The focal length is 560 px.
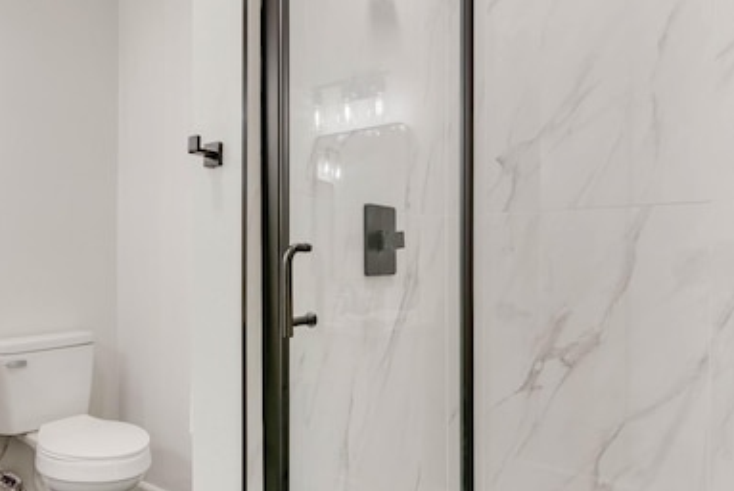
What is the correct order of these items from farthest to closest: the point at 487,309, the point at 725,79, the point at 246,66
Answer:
the point at 487,309 → the point at 725,79 → the point at 246,66

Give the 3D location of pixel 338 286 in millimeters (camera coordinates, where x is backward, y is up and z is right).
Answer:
(-1158, -86, -64)

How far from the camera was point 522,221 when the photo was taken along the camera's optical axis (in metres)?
1.66

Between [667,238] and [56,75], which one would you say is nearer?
[667,238]

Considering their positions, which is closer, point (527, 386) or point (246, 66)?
point (246, 66)

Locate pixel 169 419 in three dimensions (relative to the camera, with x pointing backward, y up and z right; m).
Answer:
(-2.34, -0.75, -0.86)

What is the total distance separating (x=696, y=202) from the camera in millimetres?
1448

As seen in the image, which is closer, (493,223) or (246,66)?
(246,66)

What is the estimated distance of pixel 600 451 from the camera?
5.13 ft

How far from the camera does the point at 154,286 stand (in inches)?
95.6

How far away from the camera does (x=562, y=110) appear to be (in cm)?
161

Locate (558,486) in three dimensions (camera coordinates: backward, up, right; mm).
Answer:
(-1611, -666, 519)

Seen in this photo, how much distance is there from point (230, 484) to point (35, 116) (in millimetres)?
1909

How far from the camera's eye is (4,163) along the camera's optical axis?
7.00 ft

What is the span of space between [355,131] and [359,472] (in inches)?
29.5

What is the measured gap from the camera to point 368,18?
1.25 meters

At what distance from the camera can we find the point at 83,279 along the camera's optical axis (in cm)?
242

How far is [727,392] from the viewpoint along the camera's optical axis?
1.40m

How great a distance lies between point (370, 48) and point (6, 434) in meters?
1.93

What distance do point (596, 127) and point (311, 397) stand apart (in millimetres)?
1046

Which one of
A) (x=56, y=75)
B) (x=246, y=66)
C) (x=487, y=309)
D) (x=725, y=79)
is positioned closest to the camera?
(x=246, y=66)

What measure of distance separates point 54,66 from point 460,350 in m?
2.08

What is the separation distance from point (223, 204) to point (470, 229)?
2.26ft
